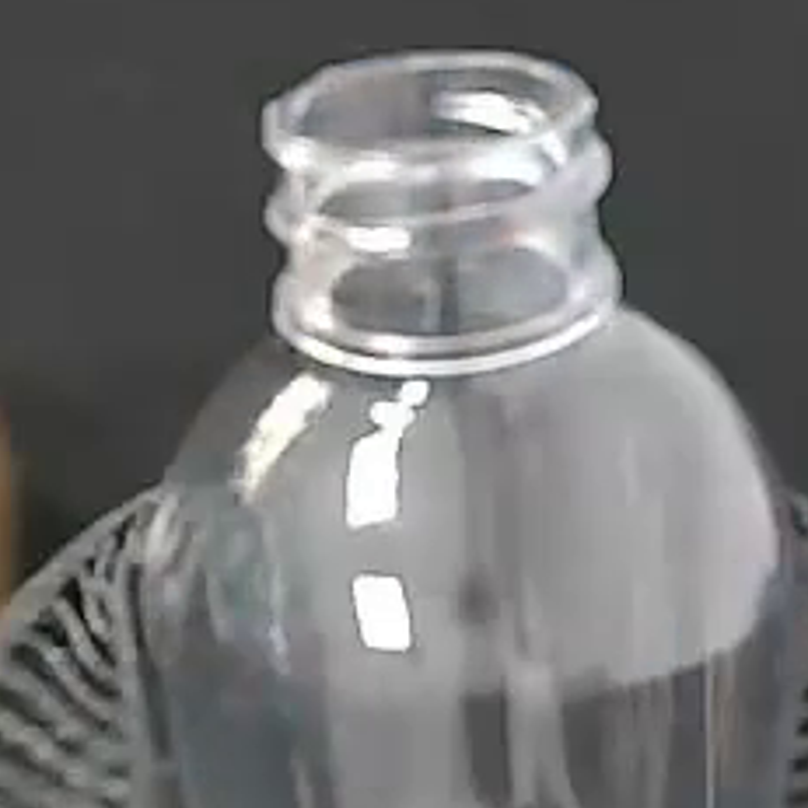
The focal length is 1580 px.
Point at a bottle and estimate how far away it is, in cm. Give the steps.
Location: (480, 596)
Edge pixels: (145, 587), (806, 587)
Span in the image = 806 - 145 = 661 px
Real span ≈ 4.7 cm
Distance from the camera = focal length × real span / span in the image = 1580 × 4.7 / 661 = 11.2 cm
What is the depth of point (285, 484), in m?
0.108
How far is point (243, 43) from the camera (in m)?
0.422
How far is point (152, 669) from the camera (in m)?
0.109
